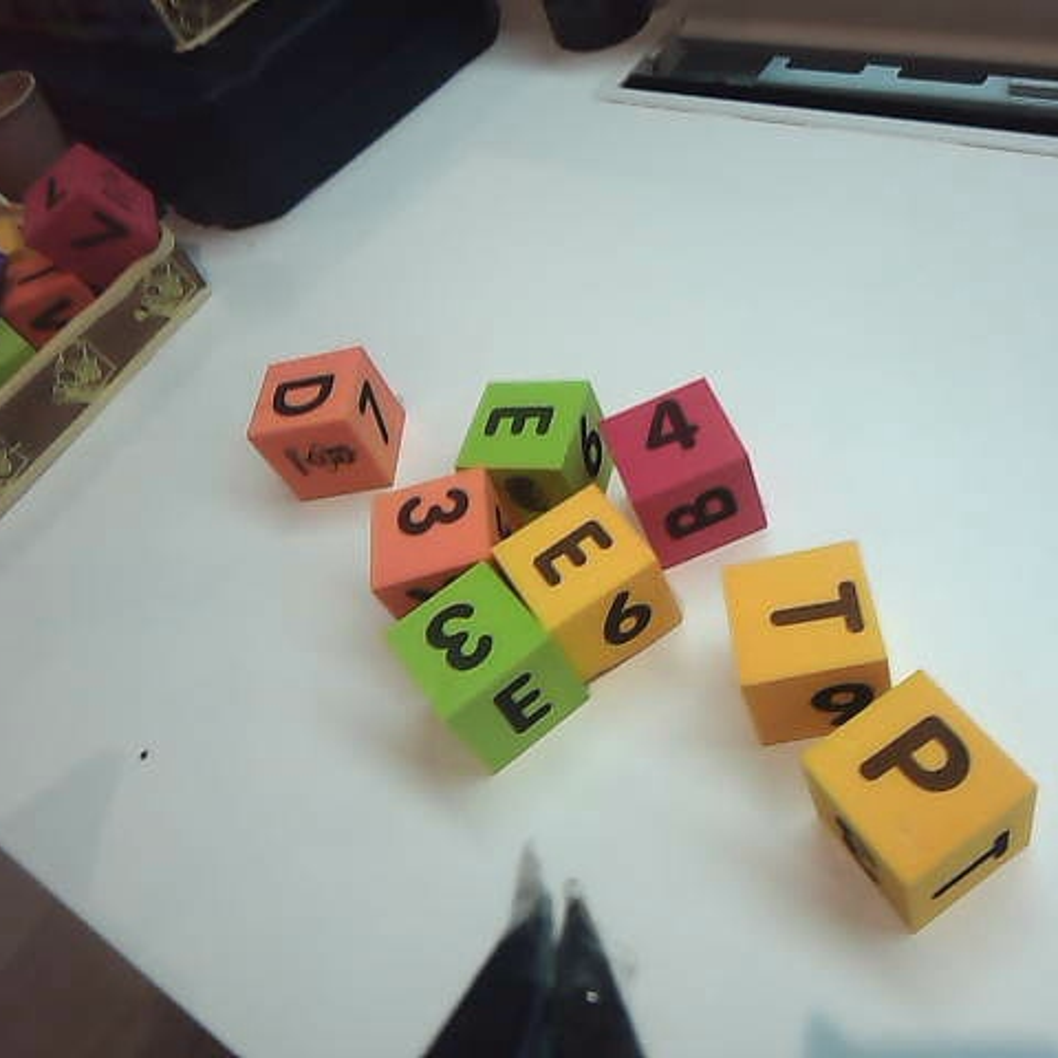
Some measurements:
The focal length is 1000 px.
Suppose a hand passes sideways just in front of the lens, blocking the green block located at 490,671 earlier than the red-orange block located at 329,419. From which side, left or right, did it enter?
[A] right
[B] left
-> [A]
Ranking the objects by how close they appear to the image's bottom edge, closest first, does the green block located at 490,671 rank above the red-orange block located at 329,419?
[A] no
[B] yes
-> [B]
If a robot used the green block located at 490,671's position as its estimate of where the red-orange block located at 329,419 is, which way would that estimate be off in the image, left or right?
[A] right
[B] left
-> [A]
If the picture were flipped upside down, would the red-orange block located at 329,419 be above the green block located at 490,671?
[A] no
[B] yes
-> [A]
